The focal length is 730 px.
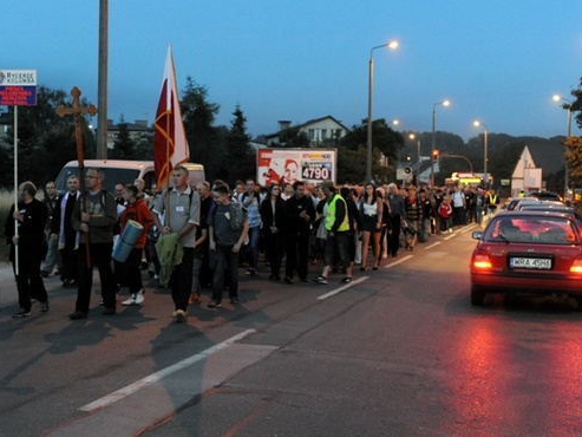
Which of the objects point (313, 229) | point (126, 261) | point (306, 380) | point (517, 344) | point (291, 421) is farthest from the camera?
point (313, 229)

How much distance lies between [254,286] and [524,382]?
667 centimetres

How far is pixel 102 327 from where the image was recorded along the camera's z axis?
859cm

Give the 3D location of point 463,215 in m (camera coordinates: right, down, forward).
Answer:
(8.00, -0.14, 34.14)

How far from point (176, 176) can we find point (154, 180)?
7498mm

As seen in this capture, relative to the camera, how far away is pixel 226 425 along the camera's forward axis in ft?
16.6

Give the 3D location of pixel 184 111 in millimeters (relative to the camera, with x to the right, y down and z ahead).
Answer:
(-10143, -10200, 69169)

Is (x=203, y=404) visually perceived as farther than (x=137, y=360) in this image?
No

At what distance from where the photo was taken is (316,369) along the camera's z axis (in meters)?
6.77

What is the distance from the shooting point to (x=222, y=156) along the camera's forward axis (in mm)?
72981

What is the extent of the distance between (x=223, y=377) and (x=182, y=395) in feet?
2.16

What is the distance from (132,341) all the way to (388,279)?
733 centimetres

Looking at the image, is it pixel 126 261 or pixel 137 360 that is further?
pixel 126 261

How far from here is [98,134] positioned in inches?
691

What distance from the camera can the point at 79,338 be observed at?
7965 mm

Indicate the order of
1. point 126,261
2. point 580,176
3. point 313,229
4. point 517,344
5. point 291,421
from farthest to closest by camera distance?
point 580,176, point 313,229, point 126,261, point 517,344, point 291,421

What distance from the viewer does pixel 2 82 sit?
11.3m

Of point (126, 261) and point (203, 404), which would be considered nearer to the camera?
point (203, 404)

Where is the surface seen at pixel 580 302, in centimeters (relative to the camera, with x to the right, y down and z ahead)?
(419, 122, 1072)

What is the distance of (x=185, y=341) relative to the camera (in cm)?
786

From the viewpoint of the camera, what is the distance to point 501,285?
10534 mm

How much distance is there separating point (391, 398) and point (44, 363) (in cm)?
326

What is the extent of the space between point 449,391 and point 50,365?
361cm
